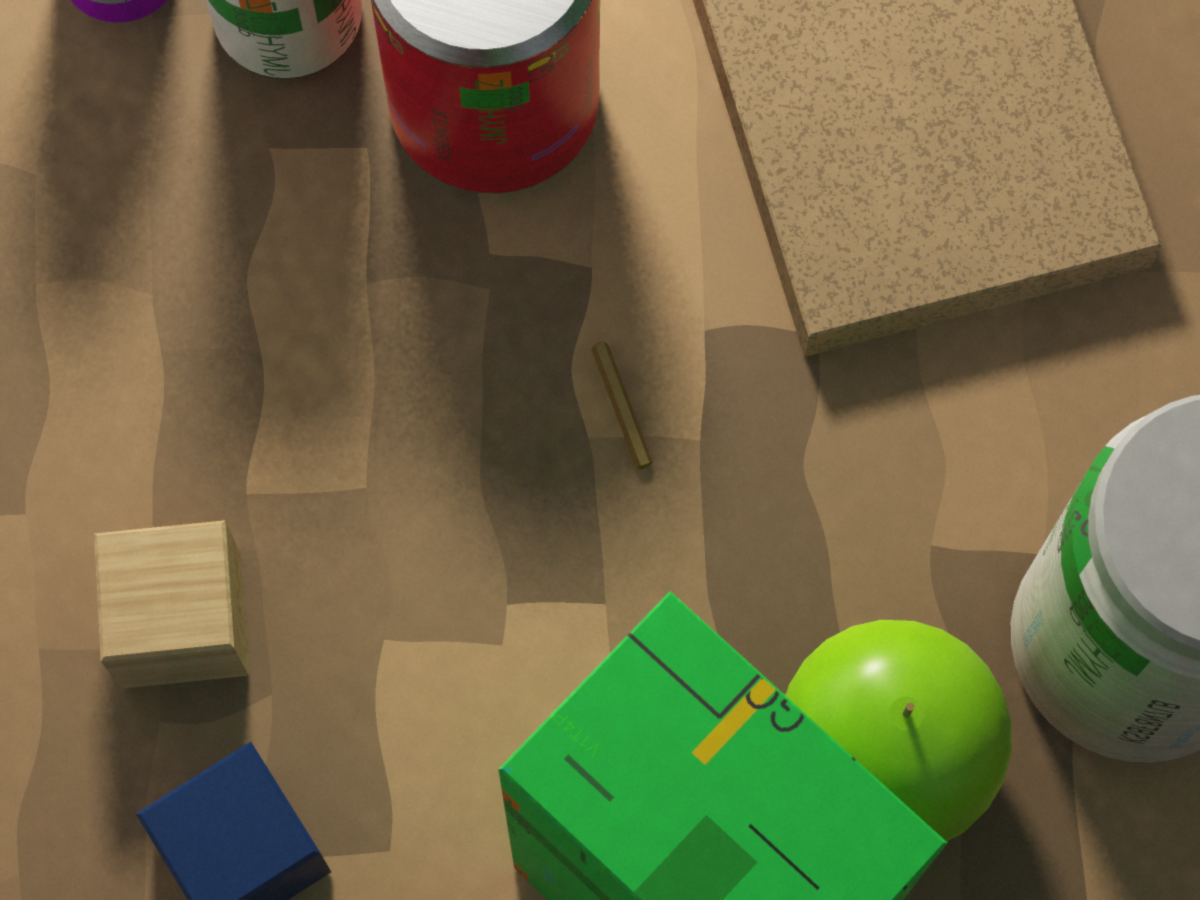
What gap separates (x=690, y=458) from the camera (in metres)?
0.926

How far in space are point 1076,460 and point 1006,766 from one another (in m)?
0.125

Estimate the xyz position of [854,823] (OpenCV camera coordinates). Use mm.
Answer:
(67, 98, 717)

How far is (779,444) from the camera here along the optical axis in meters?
0.928

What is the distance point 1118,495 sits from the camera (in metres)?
0.771

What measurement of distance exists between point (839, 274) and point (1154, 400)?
0.382 feet

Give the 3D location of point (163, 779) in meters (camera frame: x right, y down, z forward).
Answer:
(-0.142, 0.107, 0.892)

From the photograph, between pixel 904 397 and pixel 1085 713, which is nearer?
pixel 1085 713

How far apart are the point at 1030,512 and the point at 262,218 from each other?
283 mm

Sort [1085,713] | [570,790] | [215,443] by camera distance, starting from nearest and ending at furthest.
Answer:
[570,790] < [1085,713] < [215,443]

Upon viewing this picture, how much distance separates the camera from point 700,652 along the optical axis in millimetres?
730

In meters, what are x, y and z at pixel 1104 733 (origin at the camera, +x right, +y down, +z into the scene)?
(0.159, 0.090, 0.865)

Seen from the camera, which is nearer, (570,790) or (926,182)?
(570,790)

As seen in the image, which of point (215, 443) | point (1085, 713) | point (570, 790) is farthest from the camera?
point (215, 443)

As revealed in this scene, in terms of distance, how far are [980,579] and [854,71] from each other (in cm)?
18.1

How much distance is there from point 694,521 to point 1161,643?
198 mm

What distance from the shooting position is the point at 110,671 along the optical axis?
876 millimetres

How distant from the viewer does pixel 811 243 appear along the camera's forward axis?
92.7 cm

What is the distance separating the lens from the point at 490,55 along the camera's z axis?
851mm

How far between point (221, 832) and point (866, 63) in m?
0.342

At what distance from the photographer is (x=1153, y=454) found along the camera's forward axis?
0.774 m

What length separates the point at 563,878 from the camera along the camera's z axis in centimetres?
80.0
